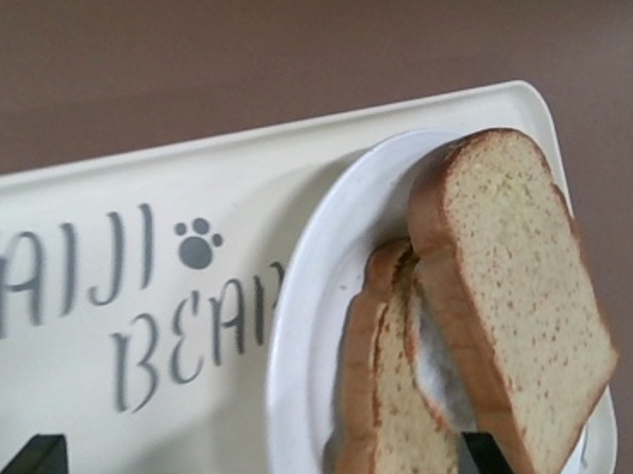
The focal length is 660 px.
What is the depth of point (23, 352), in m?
0.20
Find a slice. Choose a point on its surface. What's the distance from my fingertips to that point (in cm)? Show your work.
Where the fingertips would meet: at (266, 447), depth ≈ 16.4 cm
Slice: at (504, 278), depth ≈ 27.3 cm
Ahead = object depth - fingertip depth = 27.3 - 16.4 = 10.9 cm
Right of the fingertips ≈ 9.2 cm
Down from the fingertips ≈ -2.9 cm
Straight-line distance = √(ahead² + right² + down²) = √(10.9² + 9.2² + (-2.9)²) = 14.6 cm
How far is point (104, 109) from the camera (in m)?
0.23
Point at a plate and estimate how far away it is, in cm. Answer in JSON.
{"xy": [360, 213], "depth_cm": 28.0}
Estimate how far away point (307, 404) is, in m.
0.26
